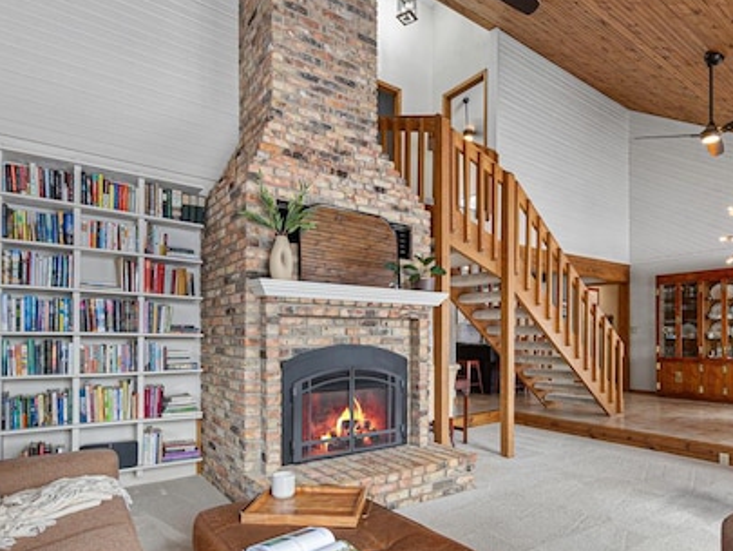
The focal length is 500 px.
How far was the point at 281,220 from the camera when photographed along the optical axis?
139 inches

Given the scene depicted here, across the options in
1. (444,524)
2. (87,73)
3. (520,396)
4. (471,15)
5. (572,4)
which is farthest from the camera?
(520,396)

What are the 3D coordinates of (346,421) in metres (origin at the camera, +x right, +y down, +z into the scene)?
(-0.14, 1.10, 3.69)

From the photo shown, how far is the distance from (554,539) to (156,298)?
3.31 m

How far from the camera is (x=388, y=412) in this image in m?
3.91

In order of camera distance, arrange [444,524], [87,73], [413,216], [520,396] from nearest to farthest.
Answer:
1. [444,524]
2. [87,73]
3. [413,216]
4. [520,396]

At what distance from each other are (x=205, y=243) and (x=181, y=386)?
47.4 inches

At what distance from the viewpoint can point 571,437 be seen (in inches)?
211

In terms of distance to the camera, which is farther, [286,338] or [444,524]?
[286,338]

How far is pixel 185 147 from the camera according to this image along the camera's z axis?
3.98m

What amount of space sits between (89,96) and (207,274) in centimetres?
145

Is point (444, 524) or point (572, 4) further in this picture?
point (572, 4)

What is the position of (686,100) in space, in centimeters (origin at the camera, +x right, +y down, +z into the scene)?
(428, -230, 673)

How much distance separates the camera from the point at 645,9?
15.6 ft

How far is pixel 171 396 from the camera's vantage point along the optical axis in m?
4.12

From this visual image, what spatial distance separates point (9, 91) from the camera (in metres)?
3.35

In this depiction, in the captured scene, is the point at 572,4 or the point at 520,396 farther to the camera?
the point at 520,396

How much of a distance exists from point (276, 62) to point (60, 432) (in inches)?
120

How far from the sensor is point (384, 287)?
3.96 meters

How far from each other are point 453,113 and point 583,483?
5851mm

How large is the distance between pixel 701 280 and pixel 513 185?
447cm

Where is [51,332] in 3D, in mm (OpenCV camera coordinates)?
(-2170, 410, 3568)

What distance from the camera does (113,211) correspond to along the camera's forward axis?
12.7 ft
